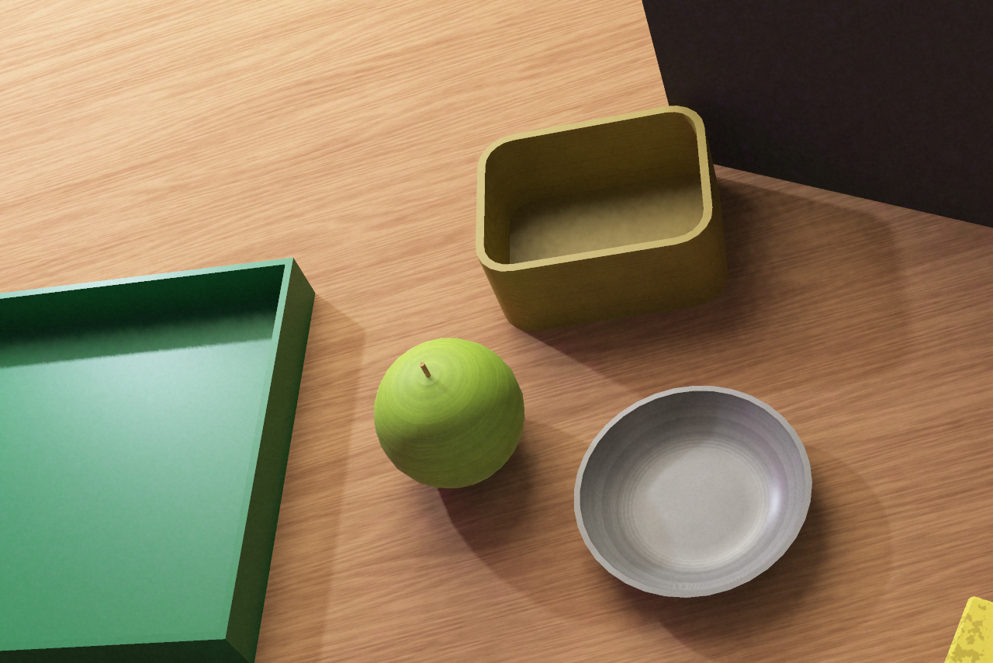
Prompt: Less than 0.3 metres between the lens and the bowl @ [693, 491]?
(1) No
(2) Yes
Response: (1) No

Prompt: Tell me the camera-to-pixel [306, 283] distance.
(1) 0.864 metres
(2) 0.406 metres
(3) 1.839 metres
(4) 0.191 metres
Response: (1) 0.864 metres

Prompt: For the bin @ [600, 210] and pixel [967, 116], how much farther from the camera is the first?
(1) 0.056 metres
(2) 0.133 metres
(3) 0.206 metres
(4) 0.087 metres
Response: (2) 0.133 metres

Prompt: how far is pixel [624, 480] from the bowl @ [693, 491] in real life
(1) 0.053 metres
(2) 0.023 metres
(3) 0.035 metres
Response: (3) 0.035 metres

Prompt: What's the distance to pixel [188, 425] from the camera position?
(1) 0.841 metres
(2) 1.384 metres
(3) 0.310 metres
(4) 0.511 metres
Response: (1) 0.841 metres

